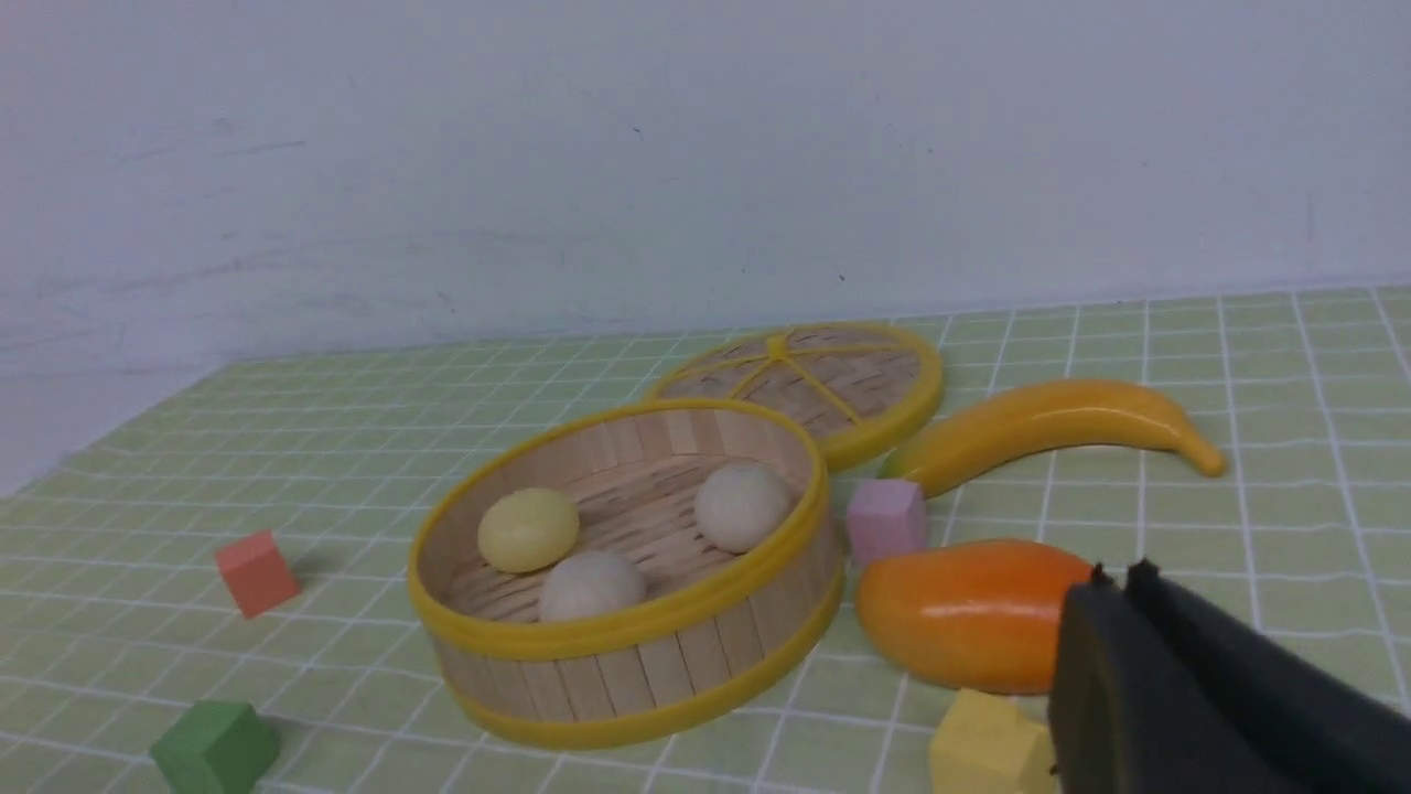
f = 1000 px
the basket width - 8.0 inches
the basket at pixel (618, 641) / the mango at pixel (959, 611) distance - 5.8 inches
